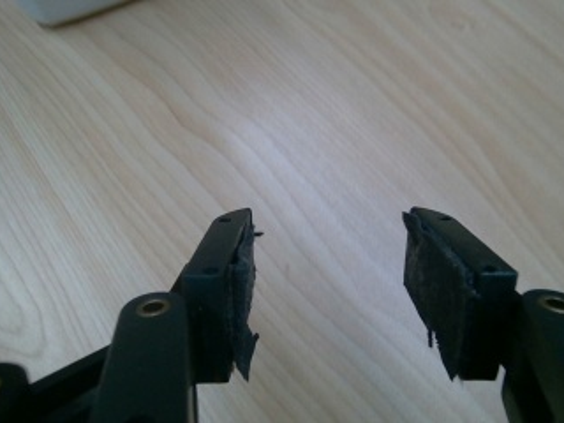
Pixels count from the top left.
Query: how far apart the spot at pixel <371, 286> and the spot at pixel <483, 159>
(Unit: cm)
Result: 10.2 centimeters
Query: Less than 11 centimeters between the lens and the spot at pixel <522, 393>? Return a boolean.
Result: true
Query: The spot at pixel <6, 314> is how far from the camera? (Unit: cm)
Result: 16.5 centimeters
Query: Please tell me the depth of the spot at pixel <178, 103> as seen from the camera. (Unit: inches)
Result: 8.3 inches
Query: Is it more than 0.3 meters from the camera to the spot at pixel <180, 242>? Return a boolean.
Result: false
